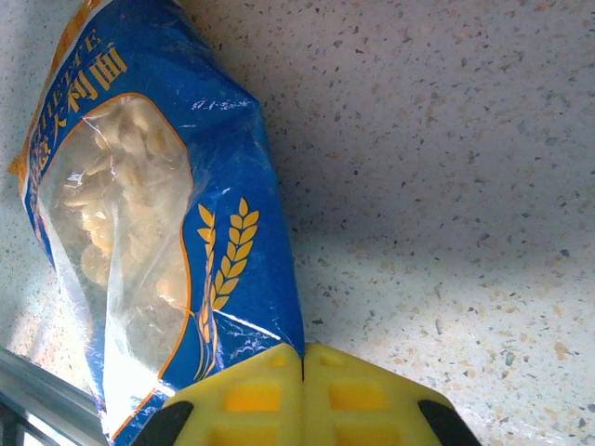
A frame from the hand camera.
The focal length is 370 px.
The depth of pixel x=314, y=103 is 173 millimeters.
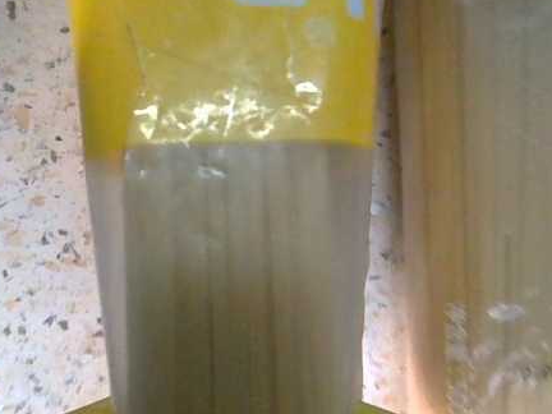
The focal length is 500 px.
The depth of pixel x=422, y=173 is 126 millimeters.
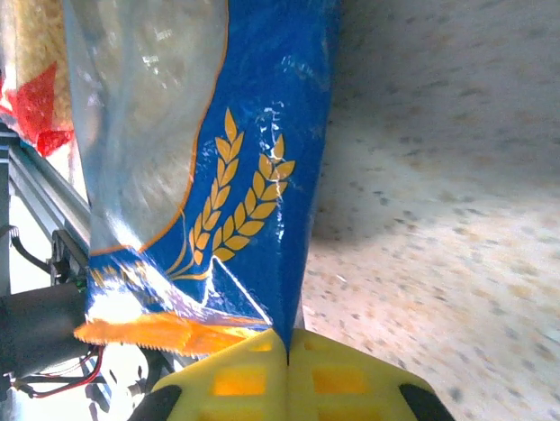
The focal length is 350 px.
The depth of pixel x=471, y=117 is 102 millimeters.
